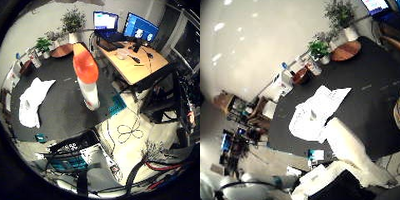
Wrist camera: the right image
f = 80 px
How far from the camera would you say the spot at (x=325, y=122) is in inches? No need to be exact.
Relative to the camera, the spot at (x=325, y=122) sits at a depth of 16in.

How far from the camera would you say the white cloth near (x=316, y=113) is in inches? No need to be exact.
Relative to the camera, the white cloth near (x=316, y=113) sits at a depth of 17in.

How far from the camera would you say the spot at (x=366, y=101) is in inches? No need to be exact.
Relative to the camera, the spot at (x=366, y=101) sits at a depth of 12in.

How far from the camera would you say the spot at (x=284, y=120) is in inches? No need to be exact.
Relative to the camera, the spot at (x=284, y=120) sits at a depth of 28in.

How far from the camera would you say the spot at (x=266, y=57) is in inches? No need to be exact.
Relative to the camera, the spot at (x=266, y=57) sits at a depth of 37in.

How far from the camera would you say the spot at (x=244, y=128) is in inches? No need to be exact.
Relative to the camera, the spot at (x=244, y=128) sits at a depth of 180in.

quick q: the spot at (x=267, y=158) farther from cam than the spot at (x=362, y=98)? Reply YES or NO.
YES

